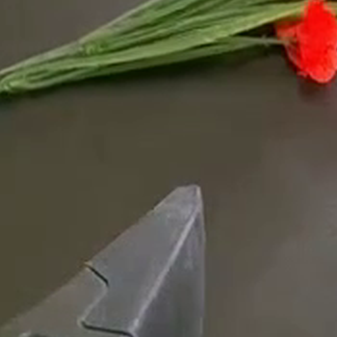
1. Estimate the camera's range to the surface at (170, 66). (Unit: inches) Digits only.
10.4
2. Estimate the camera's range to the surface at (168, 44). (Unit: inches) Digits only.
10.3
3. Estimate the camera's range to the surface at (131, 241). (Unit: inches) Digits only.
3.3
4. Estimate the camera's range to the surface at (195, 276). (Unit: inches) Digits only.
3.5
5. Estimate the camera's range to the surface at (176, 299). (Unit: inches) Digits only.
3.1
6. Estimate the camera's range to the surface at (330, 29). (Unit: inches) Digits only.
9.8
